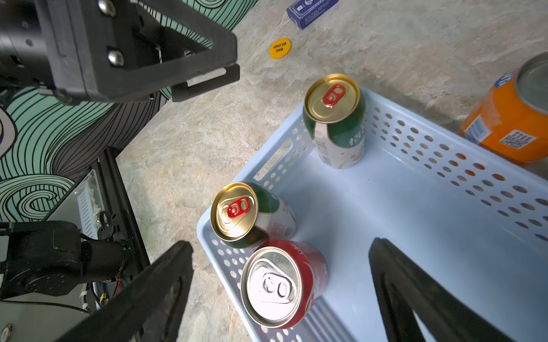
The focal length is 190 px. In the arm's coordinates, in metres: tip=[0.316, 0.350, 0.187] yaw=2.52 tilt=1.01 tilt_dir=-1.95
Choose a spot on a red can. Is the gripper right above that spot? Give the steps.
Red can: at (286, 274)
Where the gripper would land: (311, 280)
Gap right in the image: about -0.017 m
Gap up in the image: about 0.004 m
Image right, in the arm's axes = (cos(yaw), sin(yaw)) = (cos(2.52), sin(2.52)) = (-0.813, 0.582)
Image up, in the arm's axes = (-sin(yaw), cos(yaw)) = (-0.582, -0.813)
Move = gap right * image right + gap up * image up = -0.017 * (-0.813, 0.582) + 0.004 * (-0.582, -0.813) = (0.011, -0.013) m
Target = tip + move = (0.316, 0.350) + (0.011, -0.013) = (0.327, 0.337) m
Length of the move = sqrt(0.011^2 + (-0.013)^2) = 0.017 m
Lined up (within 0.02 m)? 0.017 < 0.02, so yes
